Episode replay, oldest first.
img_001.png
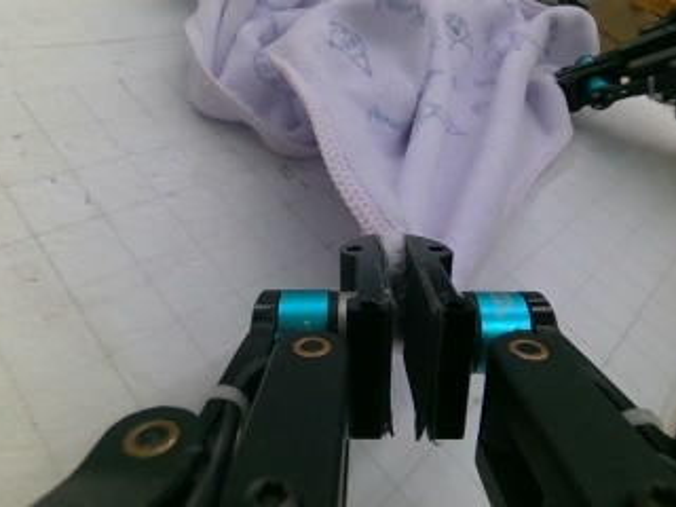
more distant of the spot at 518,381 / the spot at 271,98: The spot at 271,98.
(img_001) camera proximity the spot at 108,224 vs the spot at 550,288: The spot at 108,224.
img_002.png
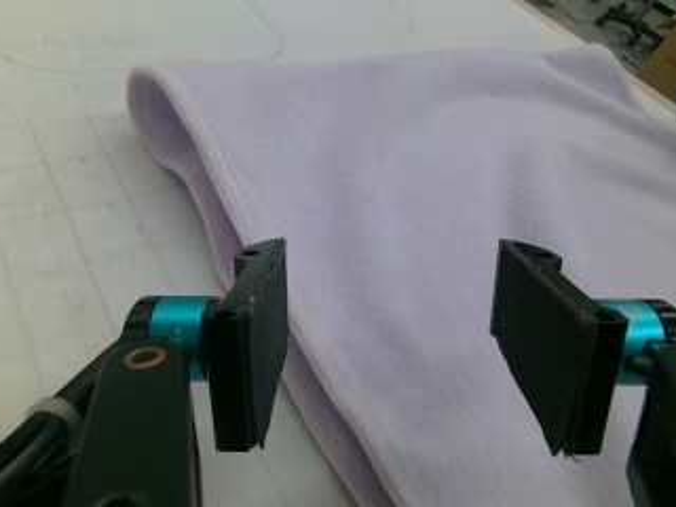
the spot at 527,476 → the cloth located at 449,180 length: 0.132 metres.
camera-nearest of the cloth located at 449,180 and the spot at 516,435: The spot at 516,435.
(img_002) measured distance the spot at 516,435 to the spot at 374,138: 0.139 metres.
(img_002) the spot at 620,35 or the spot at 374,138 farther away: The spot at 620,35.
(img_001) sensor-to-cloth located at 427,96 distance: 0.198 metres.
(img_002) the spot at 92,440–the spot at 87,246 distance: 0.111 metres.
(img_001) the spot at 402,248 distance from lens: 0.112 metres.
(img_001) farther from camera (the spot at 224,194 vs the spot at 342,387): The spot at 224,194.
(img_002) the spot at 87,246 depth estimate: 0.147 metres.
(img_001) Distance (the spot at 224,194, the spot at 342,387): 0.125 metres.
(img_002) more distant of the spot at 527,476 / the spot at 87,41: The spot at 87,41.
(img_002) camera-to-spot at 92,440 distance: 0.052 metres.
